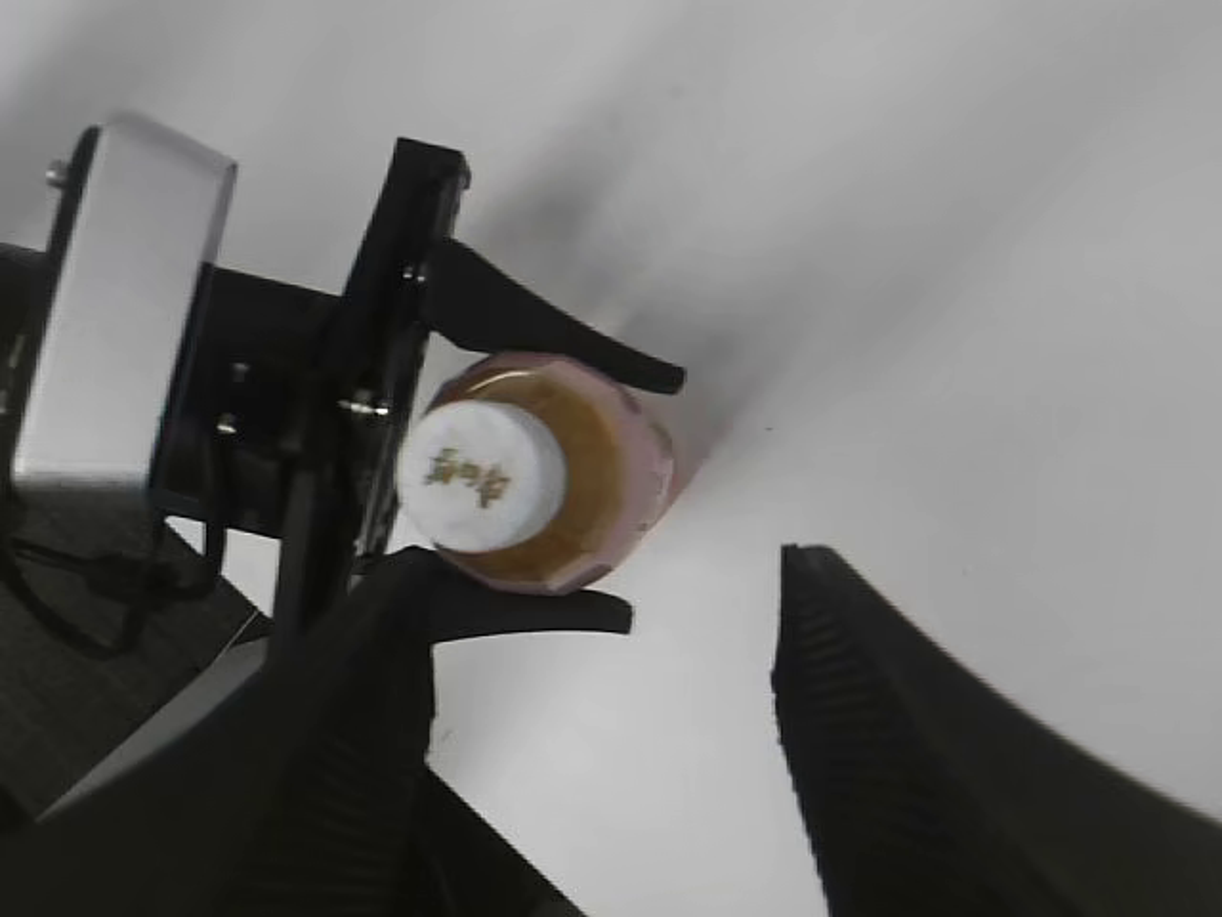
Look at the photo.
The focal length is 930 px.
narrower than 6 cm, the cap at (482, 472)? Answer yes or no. Yes.
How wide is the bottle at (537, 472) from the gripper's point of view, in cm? About 5.9 cm.
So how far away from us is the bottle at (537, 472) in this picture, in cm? About 17.5 cm.
